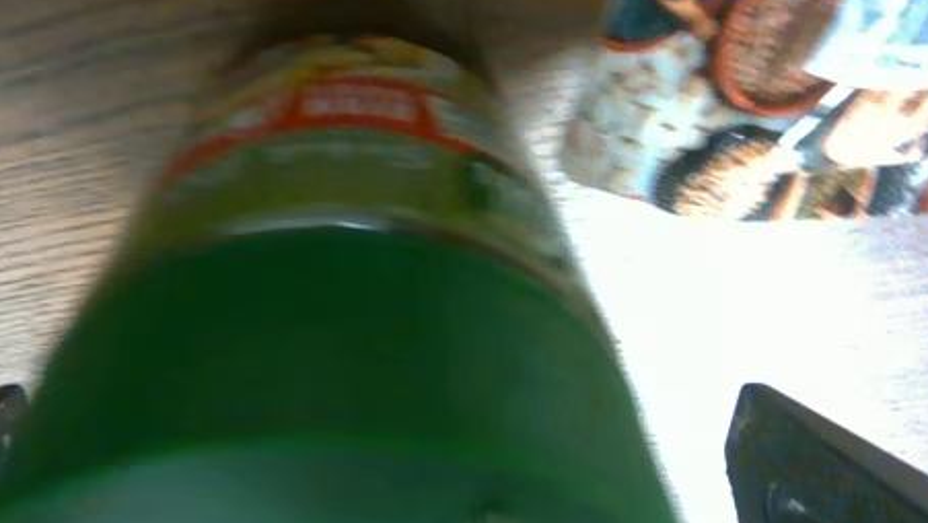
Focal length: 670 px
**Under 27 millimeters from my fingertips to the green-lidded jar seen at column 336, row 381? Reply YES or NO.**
NO

